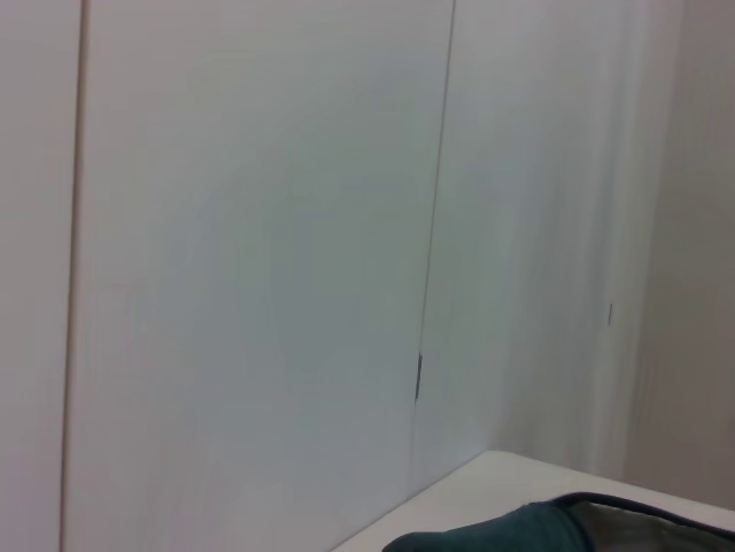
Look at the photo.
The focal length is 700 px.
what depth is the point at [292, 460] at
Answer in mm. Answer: I'd estimate 516 mm.
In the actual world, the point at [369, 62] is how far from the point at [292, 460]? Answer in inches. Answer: Roughly 11.8 in in a straight line.
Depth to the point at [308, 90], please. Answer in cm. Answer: The point at [308, 90] sits about 46.8 cm away.
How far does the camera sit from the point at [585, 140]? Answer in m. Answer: It's about 1.011 m away.
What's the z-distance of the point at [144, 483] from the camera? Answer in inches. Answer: It's about 15.6 in away.
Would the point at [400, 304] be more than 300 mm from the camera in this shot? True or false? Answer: True.
